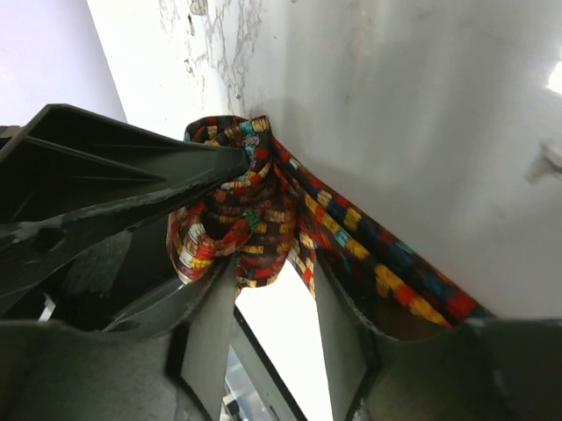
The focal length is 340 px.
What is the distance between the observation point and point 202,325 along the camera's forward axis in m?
0.085

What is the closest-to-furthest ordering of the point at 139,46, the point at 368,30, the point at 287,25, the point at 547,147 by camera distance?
1. the point at 547,147
2. the point at 368,30
3. the point at 287,25
4. the point at 139,46

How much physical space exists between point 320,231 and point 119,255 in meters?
0.094

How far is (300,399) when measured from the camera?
0.956ft

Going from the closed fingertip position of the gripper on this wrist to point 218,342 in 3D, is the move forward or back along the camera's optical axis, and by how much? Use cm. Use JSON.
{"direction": "back", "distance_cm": 4.4}

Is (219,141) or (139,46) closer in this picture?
(219,141)

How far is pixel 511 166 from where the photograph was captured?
68 millimetres

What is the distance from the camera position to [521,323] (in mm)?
34

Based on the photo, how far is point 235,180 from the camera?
141 millimetres

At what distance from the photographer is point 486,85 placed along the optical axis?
0.066 m

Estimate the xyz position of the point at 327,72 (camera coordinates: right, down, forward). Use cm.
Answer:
(1.5, -4.3, 10.5)

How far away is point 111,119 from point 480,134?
0.434 ft

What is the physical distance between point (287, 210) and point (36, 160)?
96 mm

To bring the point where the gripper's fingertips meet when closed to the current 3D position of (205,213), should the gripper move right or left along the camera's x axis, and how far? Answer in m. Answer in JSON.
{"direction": "left", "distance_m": 0.029}

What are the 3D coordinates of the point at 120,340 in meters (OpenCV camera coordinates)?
(-0.020, 0.016, 0.043)

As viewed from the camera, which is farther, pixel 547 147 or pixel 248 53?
pixel 248 53

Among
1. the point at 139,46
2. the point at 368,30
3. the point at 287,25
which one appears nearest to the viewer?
the point at 368,30

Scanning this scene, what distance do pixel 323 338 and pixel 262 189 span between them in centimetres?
6.5

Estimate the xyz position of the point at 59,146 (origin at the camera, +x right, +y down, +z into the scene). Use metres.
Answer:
(-0.079, -0.023, 0.123)

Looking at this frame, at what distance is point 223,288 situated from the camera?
11.6 centimetres

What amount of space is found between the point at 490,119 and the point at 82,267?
0.163 metres

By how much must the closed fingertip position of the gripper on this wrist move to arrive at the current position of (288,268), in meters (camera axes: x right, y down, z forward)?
(0.007, 0.013, 0.050)

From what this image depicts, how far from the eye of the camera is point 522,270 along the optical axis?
2.92 inches

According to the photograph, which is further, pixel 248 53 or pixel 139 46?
pixel 139 46

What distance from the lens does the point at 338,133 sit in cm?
11.2

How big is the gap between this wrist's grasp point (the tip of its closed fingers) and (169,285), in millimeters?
48

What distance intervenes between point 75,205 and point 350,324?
9.9 cm
